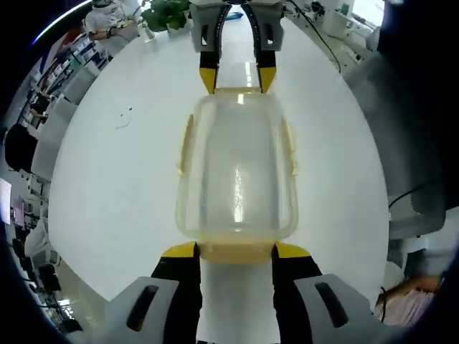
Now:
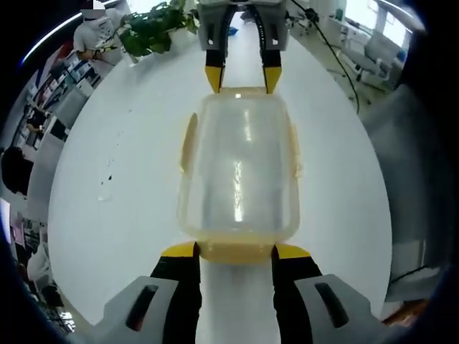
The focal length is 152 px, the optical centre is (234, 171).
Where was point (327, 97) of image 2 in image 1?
[313, 59]
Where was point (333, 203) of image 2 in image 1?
[316, 117]
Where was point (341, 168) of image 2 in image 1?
[321, 98]
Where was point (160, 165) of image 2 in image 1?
[179, 93]
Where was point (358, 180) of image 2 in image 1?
[338, 109]
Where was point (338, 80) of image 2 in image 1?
[341, 70]
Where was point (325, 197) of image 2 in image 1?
[309, 112]
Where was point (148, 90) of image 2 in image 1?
[167, 54]
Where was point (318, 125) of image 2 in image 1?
[302, 73]
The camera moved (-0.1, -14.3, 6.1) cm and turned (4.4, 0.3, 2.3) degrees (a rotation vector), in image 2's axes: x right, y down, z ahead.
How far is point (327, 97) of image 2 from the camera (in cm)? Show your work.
Match in image 1: (313, 59)
Lens distortion: too large to triangulate
Estimated depth ≈ 28.5 cm
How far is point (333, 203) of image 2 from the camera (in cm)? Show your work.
Match in image 1: (316, 117)
Lens distortion: too large to triangulate
Estimated depth ≈ 20.0 cm
